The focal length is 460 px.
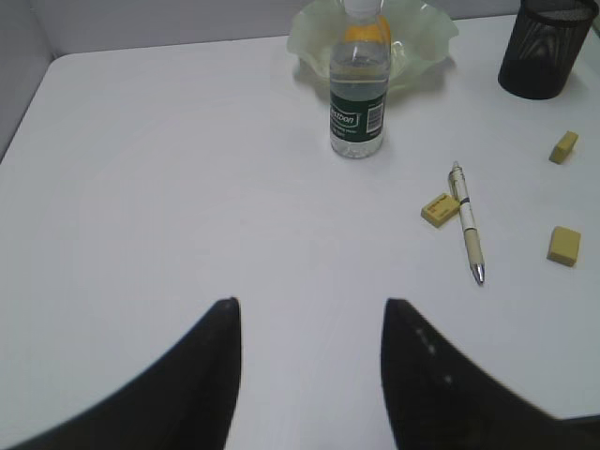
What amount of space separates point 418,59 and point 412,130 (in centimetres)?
11.4

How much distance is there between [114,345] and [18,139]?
32.3cm

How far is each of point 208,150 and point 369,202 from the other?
19.5 centimetres

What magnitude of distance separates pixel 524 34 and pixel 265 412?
48.4 centimetres

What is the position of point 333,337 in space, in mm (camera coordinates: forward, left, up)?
(369, -27, -103)

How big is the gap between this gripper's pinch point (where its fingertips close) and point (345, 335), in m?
0.26

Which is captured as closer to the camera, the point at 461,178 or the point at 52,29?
the point at 461,178

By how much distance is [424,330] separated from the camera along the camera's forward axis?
9.8 cm

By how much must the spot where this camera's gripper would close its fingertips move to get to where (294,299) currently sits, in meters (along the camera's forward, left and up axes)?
(0.273, 0.007, -0.045)

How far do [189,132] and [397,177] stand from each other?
249mm

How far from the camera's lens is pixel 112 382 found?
0.35m

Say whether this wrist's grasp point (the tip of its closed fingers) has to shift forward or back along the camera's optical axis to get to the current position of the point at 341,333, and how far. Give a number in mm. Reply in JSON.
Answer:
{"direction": "forward", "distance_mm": 251}

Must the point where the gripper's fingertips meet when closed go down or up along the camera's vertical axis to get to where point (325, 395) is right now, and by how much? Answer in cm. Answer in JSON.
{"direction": "down", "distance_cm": 10.5}

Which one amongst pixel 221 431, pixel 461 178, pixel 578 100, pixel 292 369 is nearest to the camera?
pixel 221 431

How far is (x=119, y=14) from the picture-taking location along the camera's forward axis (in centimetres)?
64.5

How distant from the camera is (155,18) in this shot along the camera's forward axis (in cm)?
65.3

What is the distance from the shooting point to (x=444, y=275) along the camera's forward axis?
1.321ft

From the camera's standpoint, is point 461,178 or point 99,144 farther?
point 99,144

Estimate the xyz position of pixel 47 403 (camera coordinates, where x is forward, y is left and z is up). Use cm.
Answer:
(34.4, 18.7, -14.4)

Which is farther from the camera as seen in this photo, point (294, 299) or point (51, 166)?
point (51, 166)

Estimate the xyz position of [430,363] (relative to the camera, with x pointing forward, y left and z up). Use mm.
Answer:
(86, -24, -28)

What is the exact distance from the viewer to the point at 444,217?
437mm

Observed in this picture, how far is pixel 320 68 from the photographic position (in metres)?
0.59

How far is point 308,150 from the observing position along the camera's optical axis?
52.0 cm

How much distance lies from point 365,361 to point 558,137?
34.6 centimetres

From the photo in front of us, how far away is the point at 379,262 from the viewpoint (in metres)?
0.41

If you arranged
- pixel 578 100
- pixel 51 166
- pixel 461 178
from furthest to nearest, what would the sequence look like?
pixel 578 100 → pixel 51 166 → pixel 461 178
